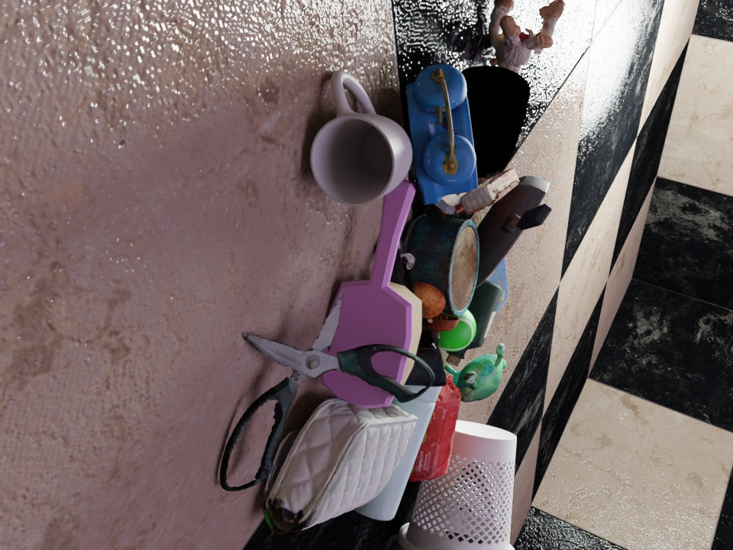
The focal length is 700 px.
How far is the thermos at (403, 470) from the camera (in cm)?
90.6
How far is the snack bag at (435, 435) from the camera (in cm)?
100.4
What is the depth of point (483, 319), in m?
1.006
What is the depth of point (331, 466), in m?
0.724
